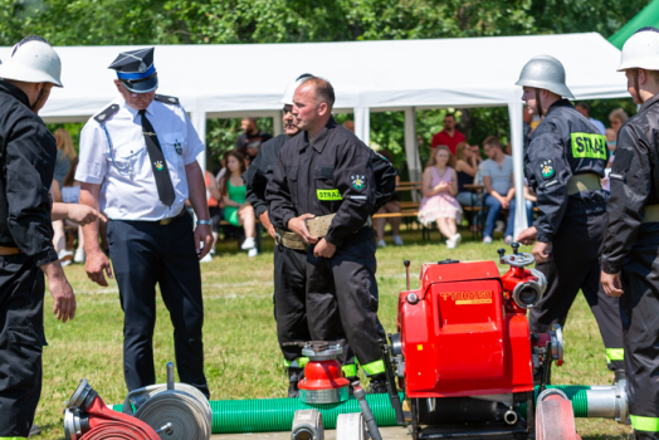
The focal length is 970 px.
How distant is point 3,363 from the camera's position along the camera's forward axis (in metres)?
4.36

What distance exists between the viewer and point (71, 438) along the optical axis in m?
4.60

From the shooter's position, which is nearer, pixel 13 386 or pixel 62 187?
pixel 13 386

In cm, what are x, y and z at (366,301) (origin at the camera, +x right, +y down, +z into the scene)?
(23, 51, 608)

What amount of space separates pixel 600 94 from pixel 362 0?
10316 millimetres

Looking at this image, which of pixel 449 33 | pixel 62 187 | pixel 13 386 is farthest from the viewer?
pixel 449 33

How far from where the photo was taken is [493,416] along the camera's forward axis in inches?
208

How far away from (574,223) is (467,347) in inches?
59.6

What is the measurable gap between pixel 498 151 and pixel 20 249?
1386cm

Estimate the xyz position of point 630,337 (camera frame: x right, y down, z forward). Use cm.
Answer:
(151, 59, 496)

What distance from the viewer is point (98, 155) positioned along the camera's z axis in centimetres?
578

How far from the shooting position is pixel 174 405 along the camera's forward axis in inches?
203

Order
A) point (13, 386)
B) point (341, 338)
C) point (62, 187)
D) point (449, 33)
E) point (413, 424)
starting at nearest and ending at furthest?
point (13, 386) → point (413, 424) → point (341, 338) → point (62, 187) → point (449, 33)

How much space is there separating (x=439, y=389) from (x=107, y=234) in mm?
2243

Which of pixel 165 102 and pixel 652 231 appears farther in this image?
pixel 165 102

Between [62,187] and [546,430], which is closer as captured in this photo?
[546,430]

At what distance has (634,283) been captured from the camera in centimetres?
498

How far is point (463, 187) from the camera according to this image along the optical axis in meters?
18.0

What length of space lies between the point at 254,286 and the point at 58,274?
816 centimetres

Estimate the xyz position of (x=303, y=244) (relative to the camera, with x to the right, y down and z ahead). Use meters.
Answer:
(-0.17, 0.16, 6.34)

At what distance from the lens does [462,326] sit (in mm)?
5013

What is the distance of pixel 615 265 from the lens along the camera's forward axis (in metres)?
4.93

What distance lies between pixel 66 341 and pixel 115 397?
8.07 feet
